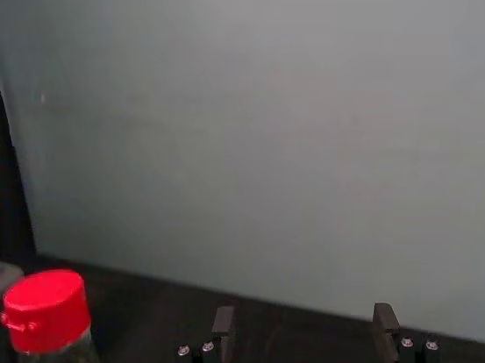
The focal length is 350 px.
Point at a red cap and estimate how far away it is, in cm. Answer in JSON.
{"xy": [46, 316], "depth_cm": 14.0}
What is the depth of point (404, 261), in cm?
67.3
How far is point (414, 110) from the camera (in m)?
0.59
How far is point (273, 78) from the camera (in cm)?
62.0
